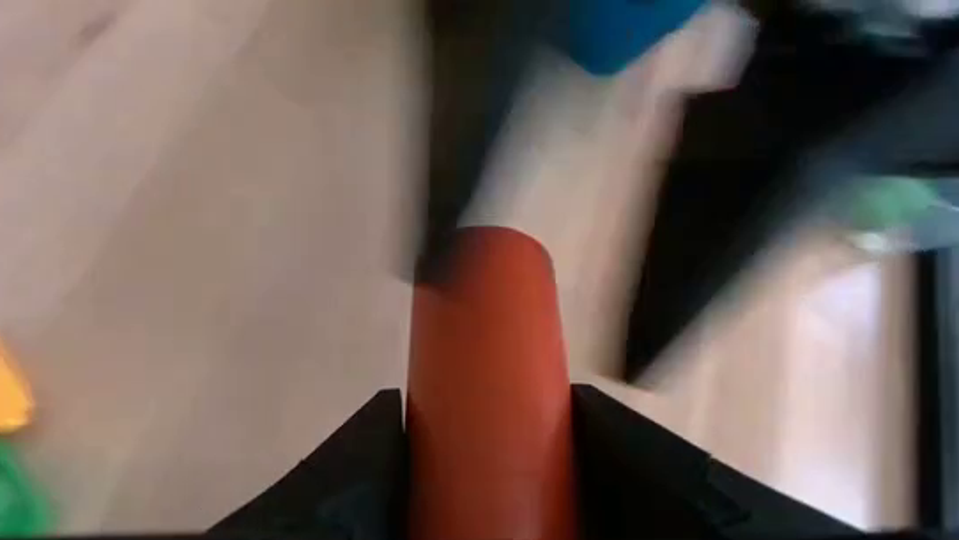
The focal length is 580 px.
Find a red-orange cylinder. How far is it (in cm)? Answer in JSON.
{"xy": [489, 409], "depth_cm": 8.9}
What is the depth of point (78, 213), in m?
0.216
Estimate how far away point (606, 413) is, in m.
0.092
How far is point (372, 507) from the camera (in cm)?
7.0
